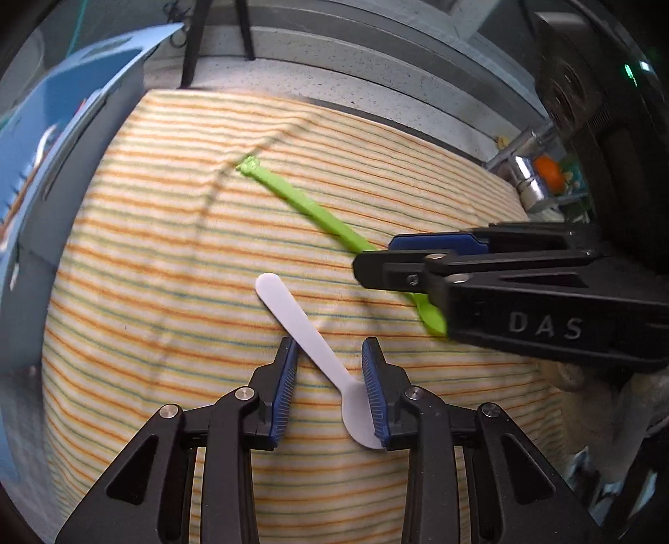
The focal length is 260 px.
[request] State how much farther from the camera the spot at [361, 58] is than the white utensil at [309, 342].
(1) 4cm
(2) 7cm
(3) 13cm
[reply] 3
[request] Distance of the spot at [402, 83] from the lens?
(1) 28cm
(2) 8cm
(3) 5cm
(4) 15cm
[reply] 1
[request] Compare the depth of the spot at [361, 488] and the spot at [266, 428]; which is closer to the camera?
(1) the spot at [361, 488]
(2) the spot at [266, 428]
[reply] 2
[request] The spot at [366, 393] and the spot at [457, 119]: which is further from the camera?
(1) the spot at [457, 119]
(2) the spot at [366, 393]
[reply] 1
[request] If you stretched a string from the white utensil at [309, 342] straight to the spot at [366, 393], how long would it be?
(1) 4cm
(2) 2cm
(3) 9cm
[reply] 1
